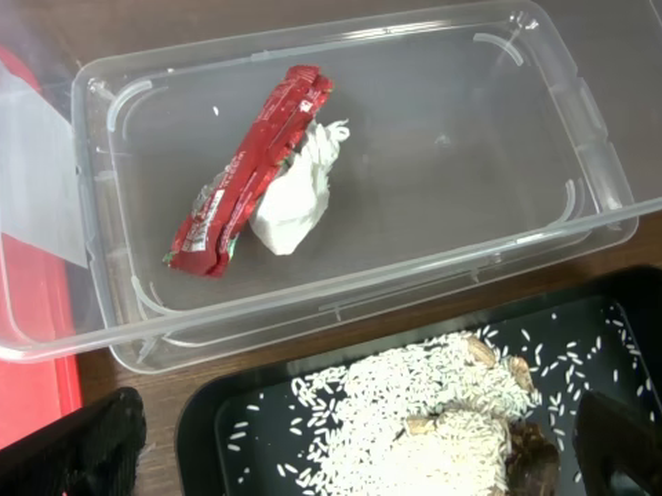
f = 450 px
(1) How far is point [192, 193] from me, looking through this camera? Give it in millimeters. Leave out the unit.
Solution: 260
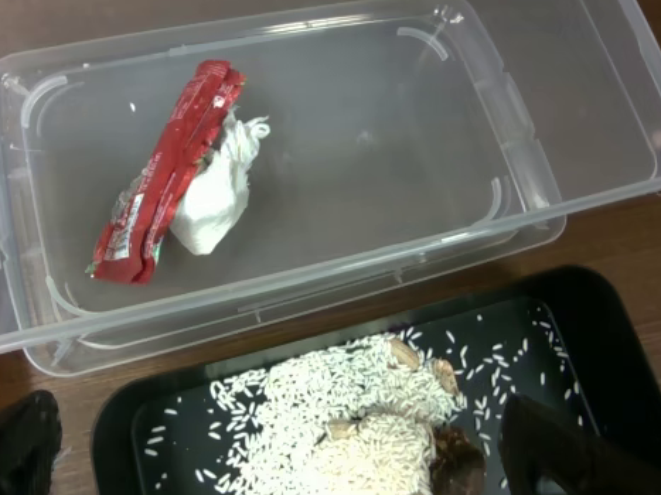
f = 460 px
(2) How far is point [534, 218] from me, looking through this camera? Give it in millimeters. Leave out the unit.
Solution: 188
